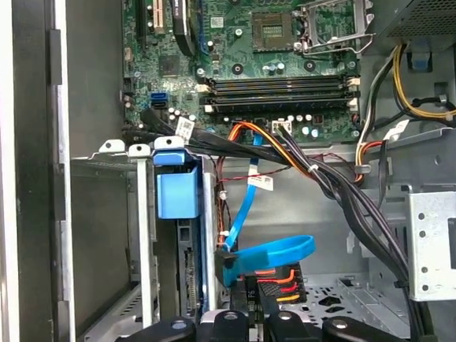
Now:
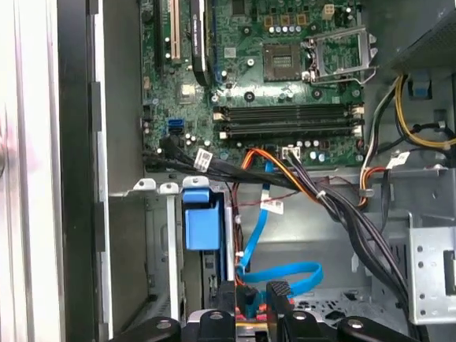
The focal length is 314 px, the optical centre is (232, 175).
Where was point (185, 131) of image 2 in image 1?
[169, 106]
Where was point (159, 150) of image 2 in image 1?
[141, 126]
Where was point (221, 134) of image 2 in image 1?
[207, 107]
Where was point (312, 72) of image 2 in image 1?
[304, 43]
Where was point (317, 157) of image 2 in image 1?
[310, 132]
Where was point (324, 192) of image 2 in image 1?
[316, 166]
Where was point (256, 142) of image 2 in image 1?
[244, 116]
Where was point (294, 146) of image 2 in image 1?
[285, 119]
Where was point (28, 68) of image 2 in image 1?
[3, 41]
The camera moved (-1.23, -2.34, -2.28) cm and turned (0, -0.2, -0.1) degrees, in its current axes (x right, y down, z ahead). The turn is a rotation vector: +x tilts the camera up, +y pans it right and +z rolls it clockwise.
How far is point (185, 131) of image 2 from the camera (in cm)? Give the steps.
Match in image 1: (169, 106)
Lens distortion: small
With the camera's turn undone = (169, 106) rotated by (0, 0.2, 0.1) degrees = (170, 106)
Shift in y = 106 - 131 = -25 px
Pixels from centre = 106 - 175 = -69 px
Depth = (focal length × move down - pixels from centre × move ahead) / shift = (314 × (-2.34) - (-69) × (-2.28)) / (-25) = (-734.76 - 157.32) / (-25) = -892.08 / (-25) = 35.7 cm
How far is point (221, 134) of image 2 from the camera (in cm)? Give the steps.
Match in image 1: (207, 107)
Lens distortion: small
With the camera's turn undone = (207, 107) rotated by (0, 0.2, 0.1) degrees = (208, 107)
Shift in y = 107 - 134 = -27 px
Pixels from centre = 107 - 175 = -68 px
Depth = (focal length × move down - pixels from centre × move ahead) / shift = (314 × (-2.34) - (-68) × (-2.28)) / (-27) = (-734.76 - 155.04) / (-27) = -889.8 / (-27) = 33.0 cm
